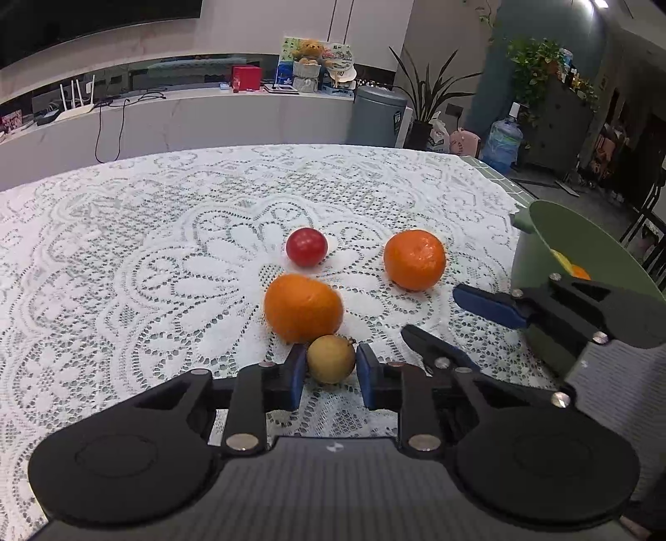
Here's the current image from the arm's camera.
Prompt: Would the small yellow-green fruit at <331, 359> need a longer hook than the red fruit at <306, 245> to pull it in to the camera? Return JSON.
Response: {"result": "no"}

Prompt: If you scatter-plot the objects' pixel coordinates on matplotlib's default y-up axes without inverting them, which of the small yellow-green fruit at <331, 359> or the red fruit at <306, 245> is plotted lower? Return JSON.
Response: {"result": "the red fruit"}

